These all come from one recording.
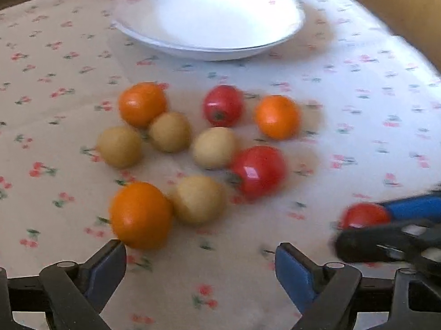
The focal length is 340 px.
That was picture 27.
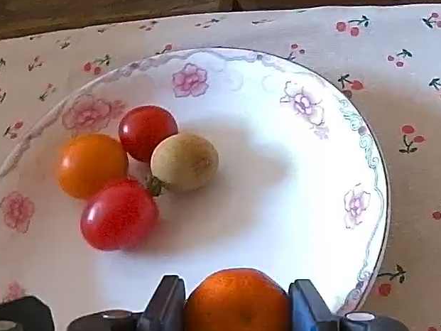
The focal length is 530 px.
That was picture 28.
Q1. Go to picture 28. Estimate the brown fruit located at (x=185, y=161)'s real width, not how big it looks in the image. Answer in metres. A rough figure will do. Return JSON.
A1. {"estimate_m": 0.03}

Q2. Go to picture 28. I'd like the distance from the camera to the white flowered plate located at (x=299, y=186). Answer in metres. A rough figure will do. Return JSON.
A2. {"estimate_m": 0.24}

